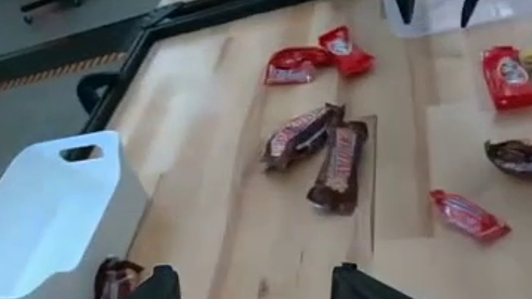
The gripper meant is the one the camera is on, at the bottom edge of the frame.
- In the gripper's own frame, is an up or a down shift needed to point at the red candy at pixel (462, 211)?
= Down
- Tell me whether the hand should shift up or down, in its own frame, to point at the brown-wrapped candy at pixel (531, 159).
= Down
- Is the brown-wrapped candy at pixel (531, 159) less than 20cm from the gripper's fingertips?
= No
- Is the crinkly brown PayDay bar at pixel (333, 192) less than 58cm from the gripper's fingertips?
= Yes
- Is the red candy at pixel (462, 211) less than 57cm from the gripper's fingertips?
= Yes
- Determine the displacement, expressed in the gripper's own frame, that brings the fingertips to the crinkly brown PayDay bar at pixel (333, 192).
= Right by 8.8cm, then down by 7.3cm, then forward by 28.2cm
